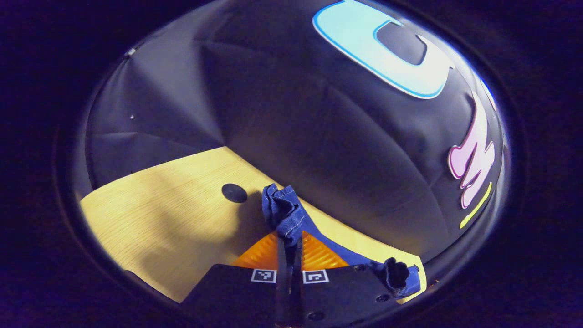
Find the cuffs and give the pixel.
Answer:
[280,207]

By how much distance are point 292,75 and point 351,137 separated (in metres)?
0.166

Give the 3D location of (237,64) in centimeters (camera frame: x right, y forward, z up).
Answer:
(-11.3, 22.1, 24.9)

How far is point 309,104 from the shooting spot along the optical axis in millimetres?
234

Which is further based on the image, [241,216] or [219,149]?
[219,149]

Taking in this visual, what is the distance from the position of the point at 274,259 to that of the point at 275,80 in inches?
11.51

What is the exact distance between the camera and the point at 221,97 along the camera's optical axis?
272 millimetres

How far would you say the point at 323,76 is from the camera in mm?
199

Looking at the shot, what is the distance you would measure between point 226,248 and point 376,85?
1.141ft

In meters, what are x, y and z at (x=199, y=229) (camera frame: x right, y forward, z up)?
(-0.117, 0.142, -0.091)

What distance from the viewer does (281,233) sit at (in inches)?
4.52

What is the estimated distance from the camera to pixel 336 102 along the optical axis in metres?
0.217

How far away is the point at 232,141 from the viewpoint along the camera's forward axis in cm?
33.2

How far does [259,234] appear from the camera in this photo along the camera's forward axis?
187mm

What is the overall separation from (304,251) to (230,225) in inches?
5.08

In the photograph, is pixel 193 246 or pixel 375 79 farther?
pixel 375 79

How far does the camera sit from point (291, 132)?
27.5cm

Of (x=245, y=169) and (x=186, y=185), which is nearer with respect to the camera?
(x=186, y=185)
